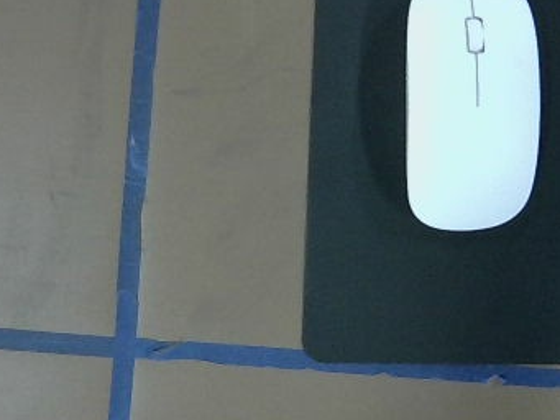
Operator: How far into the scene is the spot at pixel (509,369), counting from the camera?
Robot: The photo places the spot at pixel (509,369) at a depth of 37.0 cm.
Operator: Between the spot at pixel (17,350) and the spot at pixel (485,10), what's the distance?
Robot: The vector from the spot at pixel (17,350) to the spot at pixel (485,10) has a length of 25.6 cm.
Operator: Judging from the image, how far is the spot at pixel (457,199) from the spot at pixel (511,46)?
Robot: The distance of the spot at pixel (457,199) from the spot at pixel (511,46) is about 6.9 cm.
